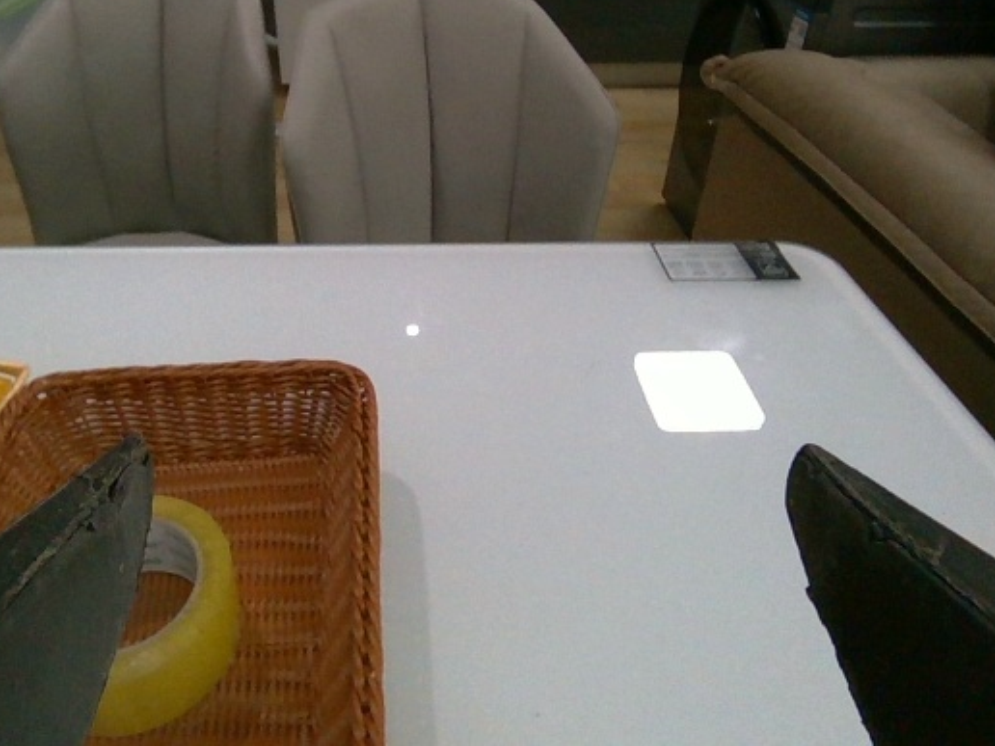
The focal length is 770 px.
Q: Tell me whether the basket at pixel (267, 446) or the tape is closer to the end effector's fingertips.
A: tape
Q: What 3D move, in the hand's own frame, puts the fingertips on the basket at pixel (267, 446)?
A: left 10.5 cm, down 28.4 cm and forward 32.6 cm
